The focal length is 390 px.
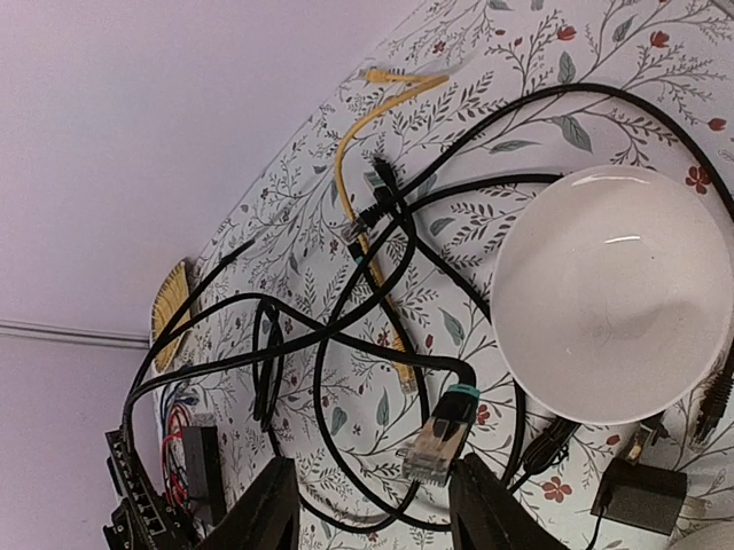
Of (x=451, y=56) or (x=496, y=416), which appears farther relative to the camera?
(x=451, y=56)

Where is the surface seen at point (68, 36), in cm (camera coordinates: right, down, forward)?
(-30.2, -23.7, 25.9)

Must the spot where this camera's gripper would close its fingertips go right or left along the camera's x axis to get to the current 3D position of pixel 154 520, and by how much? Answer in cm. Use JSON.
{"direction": "left", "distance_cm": 17.0}

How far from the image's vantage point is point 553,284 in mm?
196

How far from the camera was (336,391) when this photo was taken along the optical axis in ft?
1.173

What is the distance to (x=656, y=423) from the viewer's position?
6.40 inches

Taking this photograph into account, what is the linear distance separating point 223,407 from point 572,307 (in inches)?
19.58

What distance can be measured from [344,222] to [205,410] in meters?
0.409

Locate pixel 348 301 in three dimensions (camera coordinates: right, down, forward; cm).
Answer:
(-2.0, 2.7, 36.3)

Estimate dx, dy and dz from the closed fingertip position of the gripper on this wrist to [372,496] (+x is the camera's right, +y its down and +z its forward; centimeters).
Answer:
(0.1, 12.7, 18.4)

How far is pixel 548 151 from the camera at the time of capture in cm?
24.2

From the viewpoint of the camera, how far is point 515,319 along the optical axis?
0.617ft

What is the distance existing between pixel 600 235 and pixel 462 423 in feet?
0.478

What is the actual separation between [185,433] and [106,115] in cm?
50.0

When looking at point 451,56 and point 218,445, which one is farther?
point 218,445

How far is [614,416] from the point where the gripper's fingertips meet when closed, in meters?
0.115

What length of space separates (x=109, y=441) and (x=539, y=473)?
372mm

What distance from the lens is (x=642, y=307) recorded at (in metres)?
0.177

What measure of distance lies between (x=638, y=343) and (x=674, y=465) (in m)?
0.080

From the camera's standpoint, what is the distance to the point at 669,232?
0.153m

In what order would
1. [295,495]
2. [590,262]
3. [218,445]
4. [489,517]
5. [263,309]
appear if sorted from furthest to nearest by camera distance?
[218,445]
[263,309]
[590,262]
[295,495]
[489,517]

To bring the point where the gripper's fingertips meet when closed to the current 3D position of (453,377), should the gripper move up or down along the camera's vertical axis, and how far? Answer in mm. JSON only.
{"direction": "down", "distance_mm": 24}

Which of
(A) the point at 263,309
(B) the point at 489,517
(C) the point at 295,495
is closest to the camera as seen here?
(B) the point at 489,517

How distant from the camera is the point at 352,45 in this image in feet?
1.272

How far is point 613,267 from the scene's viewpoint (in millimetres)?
188

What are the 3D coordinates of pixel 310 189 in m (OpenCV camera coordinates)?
(-0.067, -0.095, 0.437)

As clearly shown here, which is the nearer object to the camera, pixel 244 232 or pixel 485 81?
pixel 485 81
